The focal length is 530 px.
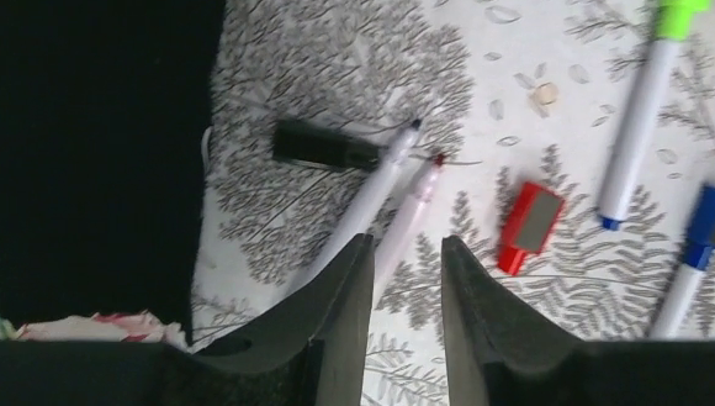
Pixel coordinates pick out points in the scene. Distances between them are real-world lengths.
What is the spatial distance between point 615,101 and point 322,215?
0.377 feet

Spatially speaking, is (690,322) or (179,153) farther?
(690,322)

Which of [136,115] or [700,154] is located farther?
[700,154]

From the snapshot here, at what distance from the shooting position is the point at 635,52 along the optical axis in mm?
182

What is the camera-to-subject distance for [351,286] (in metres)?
0.104

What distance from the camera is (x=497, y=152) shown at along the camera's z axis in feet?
0.608

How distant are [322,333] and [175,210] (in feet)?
0.274

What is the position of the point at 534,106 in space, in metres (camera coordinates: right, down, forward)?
(0.063, -0.034, 0.182)

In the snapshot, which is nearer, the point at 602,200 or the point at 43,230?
the point at 43,230

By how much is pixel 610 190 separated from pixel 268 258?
128 mm

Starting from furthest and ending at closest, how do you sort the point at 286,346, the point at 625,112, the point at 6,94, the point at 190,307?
the point at 625,112 > the point at 190,307 > the point at 6,94 > the point at 286,346

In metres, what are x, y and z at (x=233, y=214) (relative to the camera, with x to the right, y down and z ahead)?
(-0.040, 0.003, 0.180)

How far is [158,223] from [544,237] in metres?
0.124

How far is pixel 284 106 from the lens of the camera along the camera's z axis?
0.172m

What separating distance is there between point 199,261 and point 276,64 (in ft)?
0.228

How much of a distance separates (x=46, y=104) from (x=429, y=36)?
110 mm

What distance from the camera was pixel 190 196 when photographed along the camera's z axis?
15.4 centimetres

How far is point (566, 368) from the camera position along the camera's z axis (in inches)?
1.45

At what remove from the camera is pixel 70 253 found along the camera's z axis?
143 mm

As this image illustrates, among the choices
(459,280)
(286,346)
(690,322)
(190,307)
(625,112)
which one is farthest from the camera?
(690,322)

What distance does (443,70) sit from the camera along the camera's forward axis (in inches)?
6.90

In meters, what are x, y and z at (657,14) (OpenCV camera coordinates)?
(0.109, -0.068, 0.178)

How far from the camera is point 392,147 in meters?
0.178
